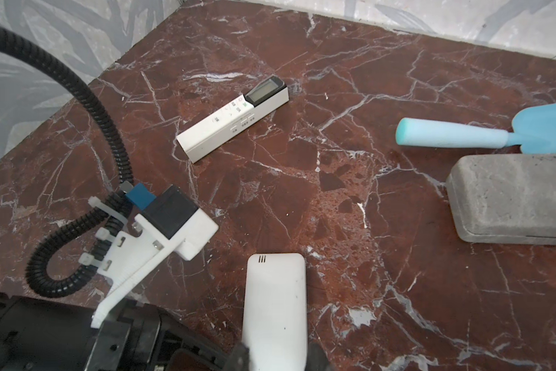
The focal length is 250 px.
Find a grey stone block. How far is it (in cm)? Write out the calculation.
Pixel: (552, 199)
Edge pixels: (543, 154), (543, 244)
Apparent span = 244 - 154 = 90 px
Physical span ≈ 7.1 cm
Depth = focal length · physical span / apparent span = 250 · 7.1 / 90 = 19.7 cm
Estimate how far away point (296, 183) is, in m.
0.28
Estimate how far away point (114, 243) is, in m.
0.17
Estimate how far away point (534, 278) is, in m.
0.20
